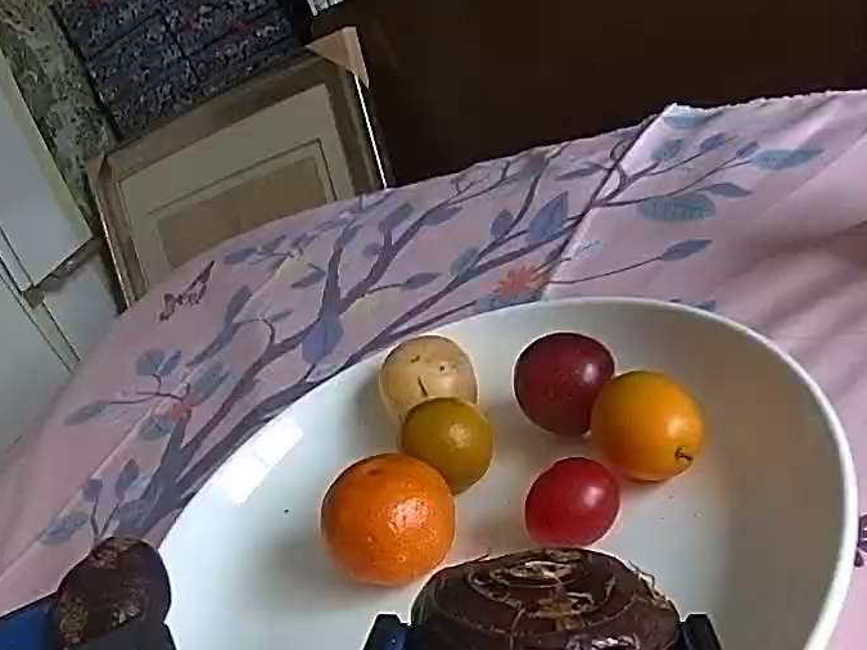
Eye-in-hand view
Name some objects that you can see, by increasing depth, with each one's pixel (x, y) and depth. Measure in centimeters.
- red round fruit: [574, 501]; 25.2 cm
- beige round fruit: [452, 436]; 28.8 cm
- red round fruit: [559, 378]; 29.1 cm
- beige round fruit: [420, 369]; 32.0 cm
- wooden picture frame: [297, 135]; 116.8 cm

